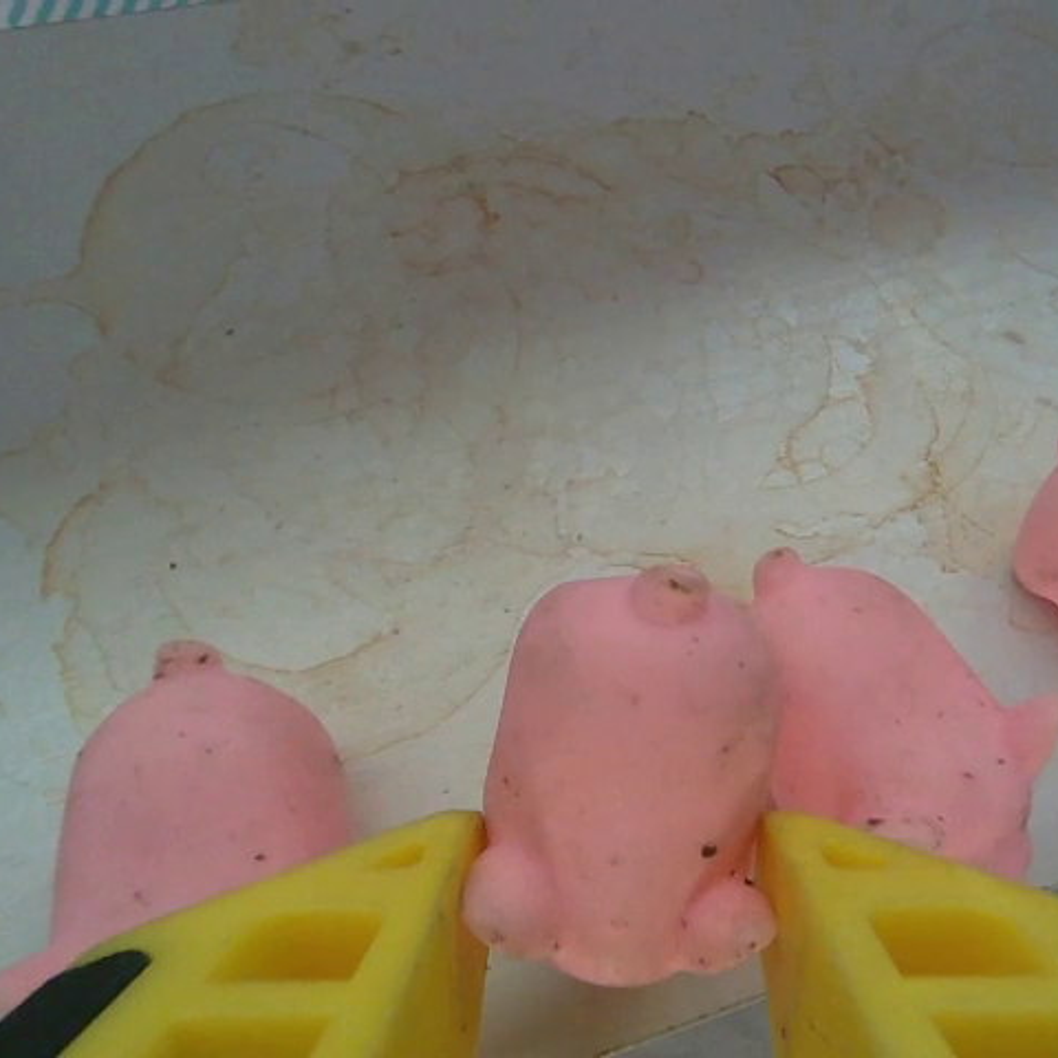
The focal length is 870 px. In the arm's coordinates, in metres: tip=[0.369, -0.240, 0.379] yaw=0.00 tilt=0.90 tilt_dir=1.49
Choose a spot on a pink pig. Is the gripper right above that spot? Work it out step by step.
Pink pig: pixel (629, 728)
Going straight down, the gripper lands at: (622, 859)
Error right in the image ≈ -0.002 m
Error up in the image ≈ 0.010 m
Image right, in the arm's axes = (cos(yaw), sin(yaw)) = (cos(0.00), sin(0.00)) = (1.000, 0.000)
Image up, in the arm's axes = (-sin(yaw), cos(yaw)) = (0.000, 1.000)
Move = error right × image right + error up × image up = -0.002 × (1.000, 0.000) + 0.010 × (0.000, 1.000) = (-0.002, 0.010) m
New position = tip + move = (0.369, -0.240) + (-0.002, 0.010) = (0.367, -0.230) m
Length of the move = √((-0.002)² + 0.010²) = 0.010 m
Lined up (within 0.02 m)? 0.010 < 0.02, so yes
